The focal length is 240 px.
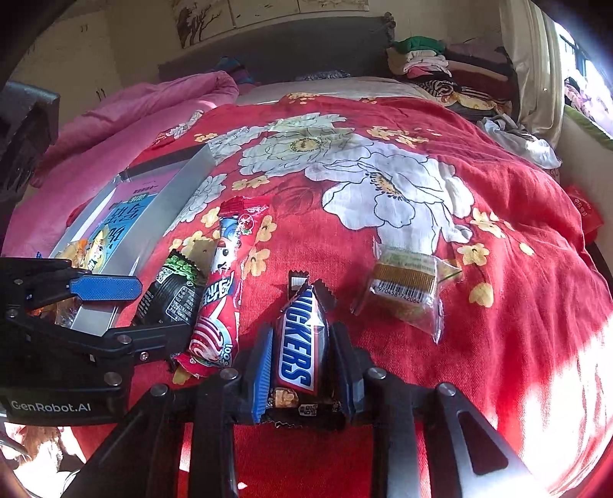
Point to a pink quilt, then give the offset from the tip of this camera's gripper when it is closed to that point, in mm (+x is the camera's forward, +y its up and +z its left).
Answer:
(127,122), offset (390, 540, 614)

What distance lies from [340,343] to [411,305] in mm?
38

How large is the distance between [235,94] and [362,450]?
111.0 cm

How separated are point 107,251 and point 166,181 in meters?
0.136

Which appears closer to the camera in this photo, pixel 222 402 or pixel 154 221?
pixel 222 402

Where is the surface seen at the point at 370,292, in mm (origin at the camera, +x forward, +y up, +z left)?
(111, -12, -32)

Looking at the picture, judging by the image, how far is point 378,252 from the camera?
0.464ft

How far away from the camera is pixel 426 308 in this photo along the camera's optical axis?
0.098 m

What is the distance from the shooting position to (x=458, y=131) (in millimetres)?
276

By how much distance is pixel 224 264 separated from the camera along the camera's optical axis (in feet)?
0.391

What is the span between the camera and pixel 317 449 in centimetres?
7.7

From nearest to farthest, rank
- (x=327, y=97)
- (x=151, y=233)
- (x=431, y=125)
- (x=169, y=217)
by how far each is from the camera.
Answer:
(x=151, y=233) < (x=169, y=217) < (x=431, y=125) < (x=327, y=97)

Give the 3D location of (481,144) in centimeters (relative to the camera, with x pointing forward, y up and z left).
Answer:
(22.7, 17.6, -25.2)

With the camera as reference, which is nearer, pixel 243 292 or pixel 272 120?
pixel 243 292

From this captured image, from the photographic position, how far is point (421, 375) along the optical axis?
88 mm

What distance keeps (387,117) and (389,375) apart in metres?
0.428

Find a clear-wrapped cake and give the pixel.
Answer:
(405, 283)

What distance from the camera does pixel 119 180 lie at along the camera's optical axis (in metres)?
0.316

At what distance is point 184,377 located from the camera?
0.110 meters
